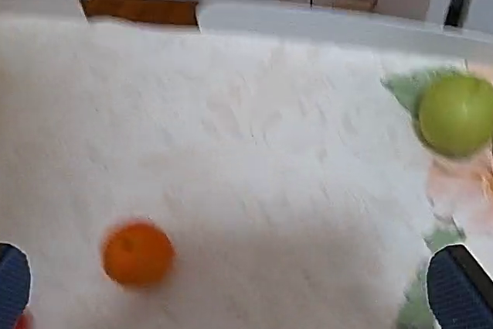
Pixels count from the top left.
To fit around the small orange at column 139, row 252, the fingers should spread 1.5 inches.
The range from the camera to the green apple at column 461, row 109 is 9.7 inches.
